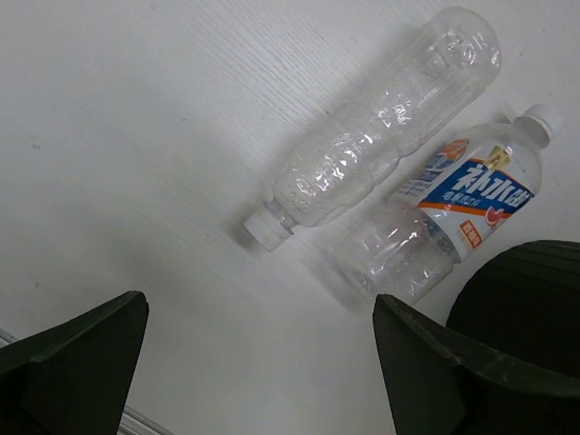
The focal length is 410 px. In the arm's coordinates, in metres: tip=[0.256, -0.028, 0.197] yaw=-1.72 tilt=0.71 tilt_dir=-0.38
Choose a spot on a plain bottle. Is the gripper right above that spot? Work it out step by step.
Plain bottle: at (450, 64)
Spot straight below the gripper: (221, 231)
Error right in the image ≈ 0.162 m
Error up in the image ≈ 0.122 m
Image right, in the arm's axes = (cos(yaw), sin(yaw)) = (cos(-1.72), sin(-1.72)) = (-0.149, -0.989)
Image up, in the arm's axes = (-sin(yaw), cos(yaw)) = (0.989, -0.149)
Move = error right × image right + error up × image up = 0.162 × (-0.149, -0.989) + 0.122 × (0.989, -0.149) = (0.097, -0.178) m
Goal = tip + move = (0.256, -0.028) + (0.097, -0.178) = (0.353, -0.206) m
Distance to move = √(0.097² + (-0.178)²) = 0.203 m
Lined up (within 0.02 m)? 0.203 ≥ 0.02, so no
